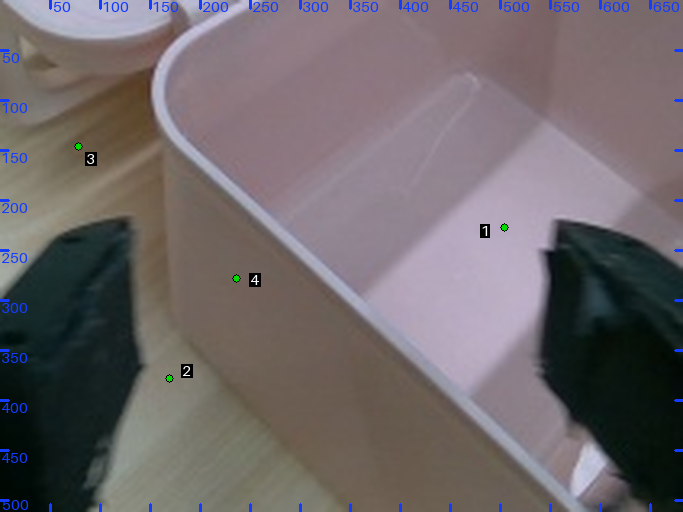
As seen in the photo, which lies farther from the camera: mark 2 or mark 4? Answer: Mark 2
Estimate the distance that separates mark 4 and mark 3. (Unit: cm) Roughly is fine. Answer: 15 centimeters
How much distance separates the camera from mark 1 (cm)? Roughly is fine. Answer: 32 centimeters
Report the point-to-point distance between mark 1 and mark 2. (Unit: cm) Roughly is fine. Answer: 16 centimeters
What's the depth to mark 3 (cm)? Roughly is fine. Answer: 29 centimeters
